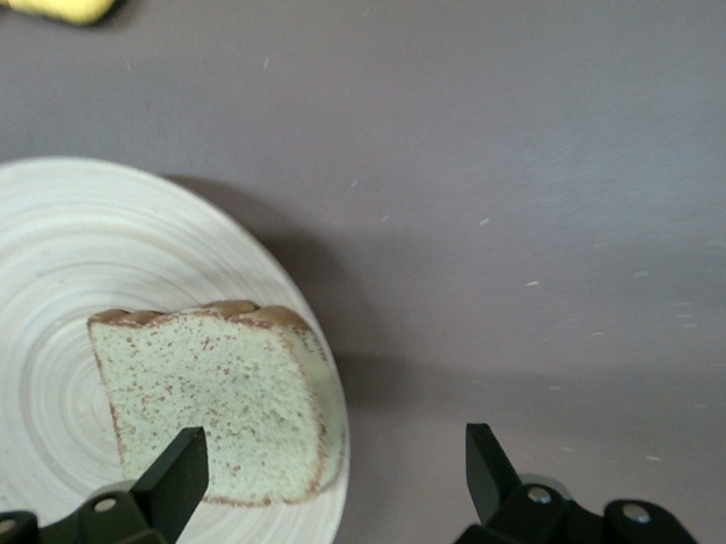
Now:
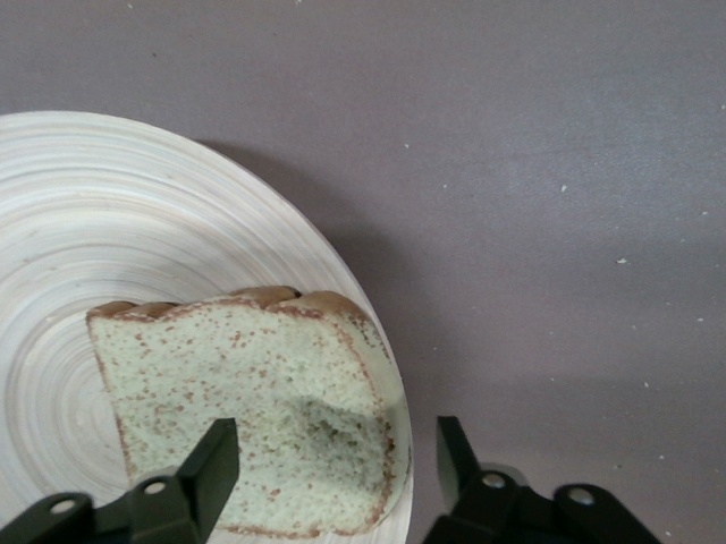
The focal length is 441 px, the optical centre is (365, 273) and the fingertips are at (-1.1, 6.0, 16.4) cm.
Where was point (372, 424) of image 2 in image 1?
[309, 414]
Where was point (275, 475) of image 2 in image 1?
[236, 454]
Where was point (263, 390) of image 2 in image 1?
[227, 384]
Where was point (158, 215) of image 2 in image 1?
[146, 241]
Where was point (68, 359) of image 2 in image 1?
[72, 357]
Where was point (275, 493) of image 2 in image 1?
[236, 469]
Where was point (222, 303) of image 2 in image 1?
[195, 314]
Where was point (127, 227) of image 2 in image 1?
[122, 249]
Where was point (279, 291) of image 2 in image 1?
[241, 305]
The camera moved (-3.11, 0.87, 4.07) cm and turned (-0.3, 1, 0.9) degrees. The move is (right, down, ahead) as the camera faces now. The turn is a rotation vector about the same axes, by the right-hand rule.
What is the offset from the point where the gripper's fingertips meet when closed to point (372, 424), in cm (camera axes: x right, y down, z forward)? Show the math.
In image 1: (309, 414)
Lens distortion: small
With the camera's turn undone = (309, 414) rotated by (0.3, -1, -0.9) degrees = (303, 413)
Disparity in x = 303 - 372 = -69 px
Pixels from centre = 303 - 365 = -62 px
Depth = (focal length * move right - pixels from centre * move ahead) / disparity = (441 * (-3.11) - (-62) * 4.07) / (-69) = (-1371.51 - (-252.34)) / (-69) = -1119.17 / (-69) = 16.2 cm
Right of the camera = (x - centre x) * depth / focal length = (372 - 365) * 16.2 / 441 = 0.3 cm
Down from the camera = (y - centre y) * depth / focal length = (424 - 273) * 16.2 / 441 = 5.5 cm
From the fingertips = (right, down, depth) - fingertips = (0.3, 5.5, 16.2) - (-1.1, 6.0, 16.4) = (1.4, -0.5, -0.2) cm
Is that point where the fingertips would close? yes
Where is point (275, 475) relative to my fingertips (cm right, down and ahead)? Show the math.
In image 1: (236, 454)
Lens distortion: small
With the camera's turn undone = (236, 454) rotated by (0.3, -1, -0.9) degrees = (231, 454)
Disparity in x = 231 - 275 = -44 px
Pixels from centre = 231 - 365 = -134 px
Depth = (focal length * move right - pixels from centre * move ahead) / disparity = (441 * (-3.11) - (-134) * 4.07) / (-44) = (-1371.51 - (-545.38)) / (-44) = -826.13 / (-44) = 18.8 cm
Right of the camera = (x - centre x) * depth / focal length = (275 - 365) * 18.8 / 441 = -3.8 cm
Down from the camera = (y - centre y) * depth / focal length = (475 - 273) * 18.8 / 441 = 8.6 cm
From the fingertips = (right, down, depth) - fingertips = (-3.8, 8.6, 18.8) - (-1.1, 6.0, 16.4) = (-2.7, 2.6, 2.4) cm
Is that point where the fingertips would close? no
